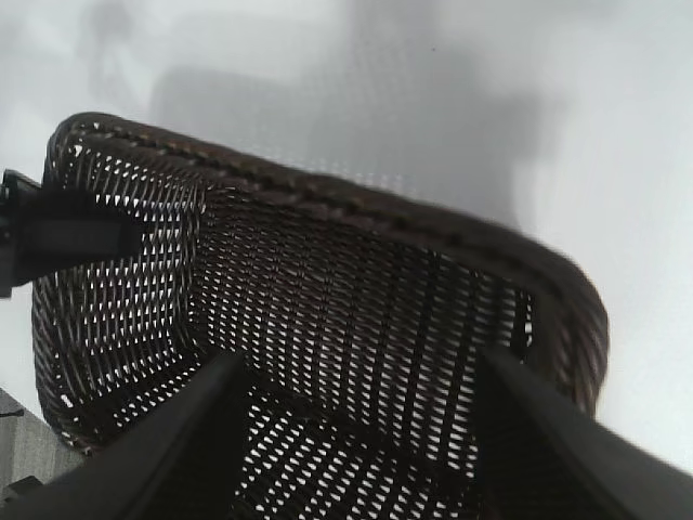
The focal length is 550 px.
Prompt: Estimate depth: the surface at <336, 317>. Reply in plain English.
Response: The surface at <336, 317> is at a depth of 13.8 inches.

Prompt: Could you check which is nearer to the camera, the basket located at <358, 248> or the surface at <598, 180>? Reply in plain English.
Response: In the depth comparison of the basket located at <358, 248> and the surface at <598, 180>, the closer one is the surface at <598, 180>.

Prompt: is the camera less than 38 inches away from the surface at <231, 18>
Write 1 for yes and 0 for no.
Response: 1

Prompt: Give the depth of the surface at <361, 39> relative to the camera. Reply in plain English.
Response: The depth of the surface at <361, 39> is 13.6 inches.

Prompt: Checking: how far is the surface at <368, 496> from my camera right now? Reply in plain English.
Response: Relative to the camera, the surface at <368, 496> sits at a depth of 12.0 inches.

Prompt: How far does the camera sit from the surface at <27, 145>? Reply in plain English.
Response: The surface at <27, 145> lies at roughly 19.5 inches from the camera.

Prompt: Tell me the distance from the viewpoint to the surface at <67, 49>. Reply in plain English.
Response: From the viewpoint of this photo, the surface at <67, 49> is 18.5 inches away.

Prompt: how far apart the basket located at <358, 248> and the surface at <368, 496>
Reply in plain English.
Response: The direct distance between the basket located at <358, 248> and the surface at <368, 496> works out to 5.5 inches.

